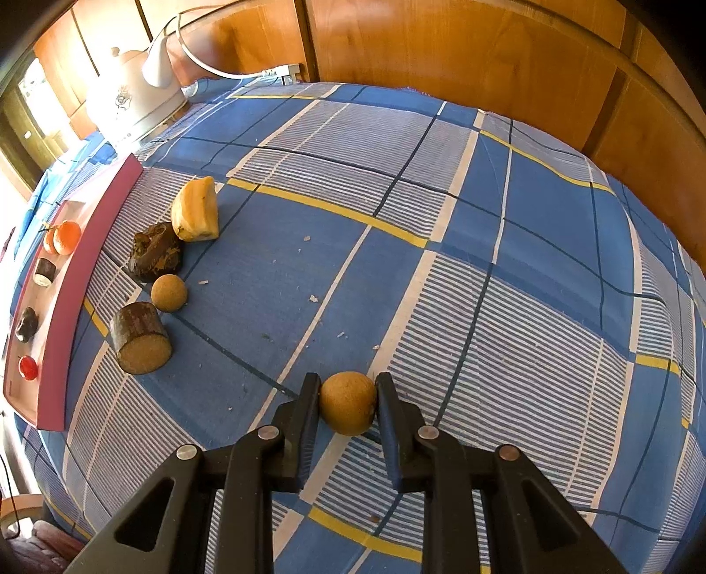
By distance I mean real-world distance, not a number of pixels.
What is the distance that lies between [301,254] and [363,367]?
75 millimetres

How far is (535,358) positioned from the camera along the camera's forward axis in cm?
12.3

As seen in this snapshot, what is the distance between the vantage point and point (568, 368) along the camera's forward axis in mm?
117

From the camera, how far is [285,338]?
138 mm

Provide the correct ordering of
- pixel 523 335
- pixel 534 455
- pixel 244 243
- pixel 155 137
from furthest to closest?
pixel 155 137 → pixel 244 243 → pixel 523 335 → pixel 534 455

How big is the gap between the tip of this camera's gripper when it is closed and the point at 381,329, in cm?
3.1

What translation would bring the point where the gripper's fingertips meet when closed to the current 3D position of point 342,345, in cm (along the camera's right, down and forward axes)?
(-0.4, -1.8, 0.6)

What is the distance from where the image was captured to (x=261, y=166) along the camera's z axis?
0.20m

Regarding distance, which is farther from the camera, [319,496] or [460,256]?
[460,256]

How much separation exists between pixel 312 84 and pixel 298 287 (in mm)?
310

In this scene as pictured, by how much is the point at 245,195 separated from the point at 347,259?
0.10 meters

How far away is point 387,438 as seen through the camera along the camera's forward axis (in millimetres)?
80

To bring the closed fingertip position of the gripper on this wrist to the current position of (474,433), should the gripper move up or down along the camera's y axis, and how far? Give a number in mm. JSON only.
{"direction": "down", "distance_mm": 24}

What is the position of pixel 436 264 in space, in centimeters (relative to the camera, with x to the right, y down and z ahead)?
(5.1, -2.5, 14.8)

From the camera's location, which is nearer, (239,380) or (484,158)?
(239,380)

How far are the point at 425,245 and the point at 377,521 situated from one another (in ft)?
0.49

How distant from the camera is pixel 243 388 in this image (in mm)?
128

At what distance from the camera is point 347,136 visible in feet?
0.67

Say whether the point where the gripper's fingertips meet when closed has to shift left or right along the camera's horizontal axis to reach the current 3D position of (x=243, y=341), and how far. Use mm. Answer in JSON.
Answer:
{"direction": "left", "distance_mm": 58}

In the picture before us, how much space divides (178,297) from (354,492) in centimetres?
14.4

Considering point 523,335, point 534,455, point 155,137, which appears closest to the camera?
point 534,455

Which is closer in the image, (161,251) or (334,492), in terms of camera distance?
(334,492)

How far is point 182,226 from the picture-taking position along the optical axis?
0.14 metres

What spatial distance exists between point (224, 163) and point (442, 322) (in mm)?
225

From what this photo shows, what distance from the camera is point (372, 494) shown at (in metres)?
0.10

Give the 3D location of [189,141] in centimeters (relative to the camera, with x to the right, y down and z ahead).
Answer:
(-18.4, -19.3, 23.4)

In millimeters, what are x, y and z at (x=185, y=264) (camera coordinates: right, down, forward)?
(-113, -30, 162)
